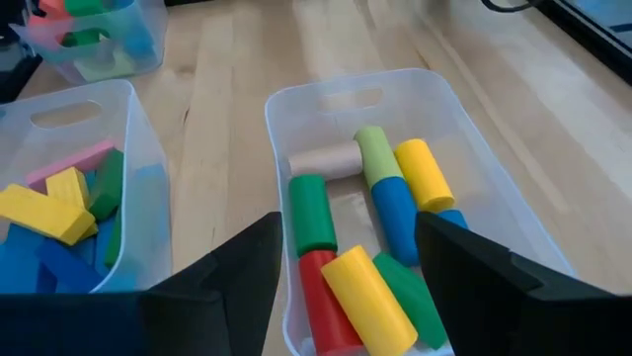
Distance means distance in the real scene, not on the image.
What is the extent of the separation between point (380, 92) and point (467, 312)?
225 mm

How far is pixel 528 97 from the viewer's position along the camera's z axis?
34.3 cm

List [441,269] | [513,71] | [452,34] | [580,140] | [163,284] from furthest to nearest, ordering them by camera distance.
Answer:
1. [452,34]
2. [513,71]
3. [580,140]
4. [441,269]
5. [163,284]

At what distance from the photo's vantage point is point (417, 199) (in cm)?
24.7

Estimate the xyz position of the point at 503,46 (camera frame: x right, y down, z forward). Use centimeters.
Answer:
(23.5, -17.0, 40.3)

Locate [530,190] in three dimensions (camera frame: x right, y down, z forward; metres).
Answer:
(0.182, 0.008, 0.273)

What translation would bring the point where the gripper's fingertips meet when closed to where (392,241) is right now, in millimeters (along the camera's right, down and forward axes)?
(42, 25, 119)

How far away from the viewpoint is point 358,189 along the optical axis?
283mm

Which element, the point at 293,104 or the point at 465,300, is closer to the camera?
the point at 465,300

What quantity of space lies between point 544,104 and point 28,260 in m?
0.48

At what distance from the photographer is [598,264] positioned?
0.23 meters

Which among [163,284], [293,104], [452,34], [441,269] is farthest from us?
[452,34]

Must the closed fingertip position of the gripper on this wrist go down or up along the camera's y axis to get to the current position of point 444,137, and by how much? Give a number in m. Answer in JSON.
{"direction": "up", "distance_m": 0.054}

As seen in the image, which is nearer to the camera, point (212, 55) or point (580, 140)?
point (580, 140)

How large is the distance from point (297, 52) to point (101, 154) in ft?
0.87

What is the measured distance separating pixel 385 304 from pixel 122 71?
0.43 metres

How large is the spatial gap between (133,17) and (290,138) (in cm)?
26.6

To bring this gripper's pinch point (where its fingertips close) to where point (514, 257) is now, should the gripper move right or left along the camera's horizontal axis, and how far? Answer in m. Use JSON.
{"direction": "right", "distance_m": 0.035}

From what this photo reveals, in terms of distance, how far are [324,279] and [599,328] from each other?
0.17 m

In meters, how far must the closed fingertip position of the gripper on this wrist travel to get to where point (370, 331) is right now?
0.10

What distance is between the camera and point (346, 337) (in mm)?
186

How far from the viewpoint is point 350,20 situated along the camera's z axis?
0.47m

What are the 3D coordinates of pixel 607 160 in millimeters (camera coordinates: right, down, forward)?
(260, -18, 286)

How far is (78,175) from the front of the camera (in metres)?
0.28

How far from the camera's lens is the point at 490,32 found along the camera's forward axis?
426mm

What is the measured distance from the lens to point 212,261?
0.07 metres

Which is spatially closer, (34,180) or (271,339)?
(271,339)
